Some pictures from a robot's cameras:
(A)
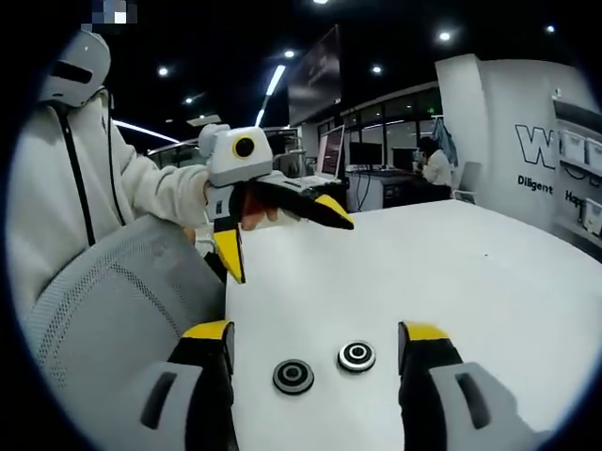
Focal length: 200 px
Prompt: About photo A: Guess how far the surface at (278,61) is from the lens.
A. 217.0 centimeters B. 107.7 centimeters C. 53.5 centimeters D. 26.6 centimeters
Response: A

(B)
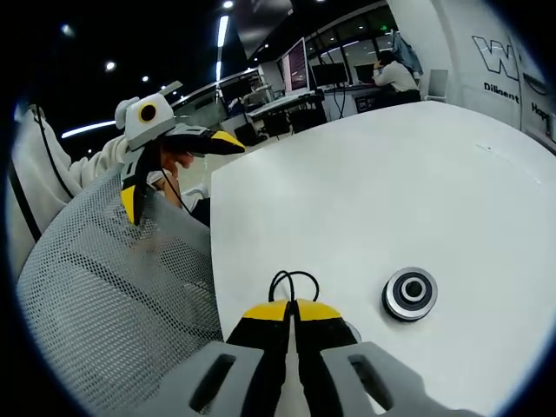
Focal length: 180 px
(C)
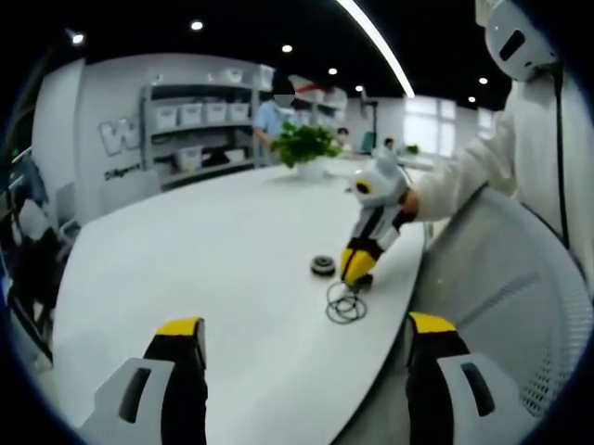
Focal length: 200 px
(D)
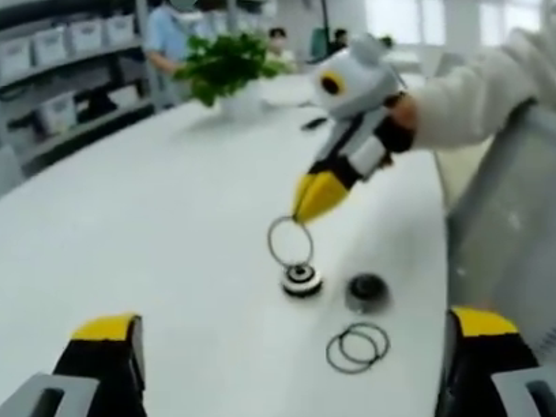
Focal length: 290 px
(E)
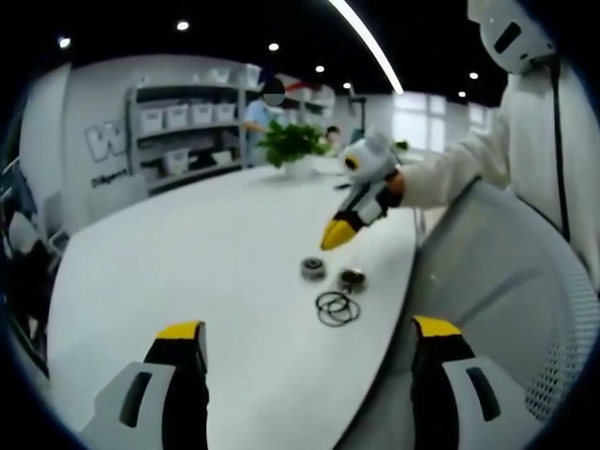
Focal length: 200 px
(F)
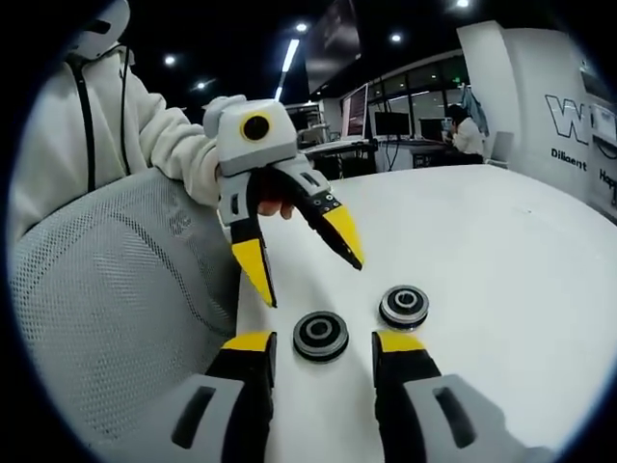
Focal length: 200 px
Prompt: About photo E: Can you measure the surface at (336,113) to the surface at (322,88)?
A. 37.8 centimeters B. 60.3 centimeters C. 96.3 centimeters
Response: C

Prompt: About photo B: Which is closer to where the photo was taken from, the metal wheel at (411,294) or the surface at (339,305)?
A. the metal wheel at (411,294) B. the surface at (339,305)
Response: A

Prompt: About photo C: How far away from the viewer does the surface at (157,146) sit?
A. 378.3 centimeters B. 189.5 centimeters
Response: B

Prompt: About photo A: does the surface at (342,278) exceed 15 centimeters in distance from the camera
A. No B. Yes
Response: B

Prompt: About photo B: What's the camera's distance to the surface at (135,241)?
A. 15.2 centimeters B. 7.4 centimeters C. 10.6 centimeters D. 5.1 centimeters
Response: A

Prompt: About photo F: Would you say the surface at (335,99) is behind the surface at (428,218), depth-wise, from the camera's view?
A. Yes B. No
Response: A

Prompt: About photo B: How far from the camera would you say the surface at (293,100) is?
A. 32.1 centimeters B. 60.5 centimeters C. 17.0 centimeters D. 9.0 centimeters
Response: B

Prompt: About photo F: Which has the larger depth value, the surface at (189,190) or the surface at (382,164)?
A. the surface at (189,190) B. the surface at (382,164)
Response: B

